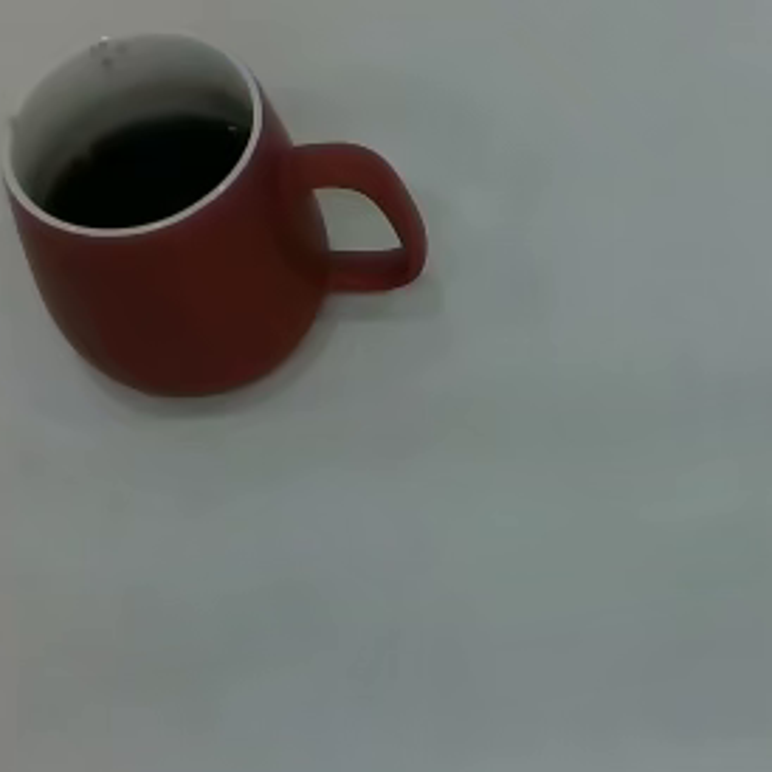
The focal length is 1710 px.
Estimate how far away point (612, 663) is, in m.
0.52
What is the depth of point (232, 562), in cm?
54.8
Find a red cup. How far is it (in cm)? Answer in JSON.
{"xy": [193, 302], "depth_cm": 53.0}
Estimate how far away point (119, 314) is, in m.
0.53
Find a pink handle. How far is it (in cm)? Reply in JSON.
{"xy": [316, 167], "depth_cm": 54.5}
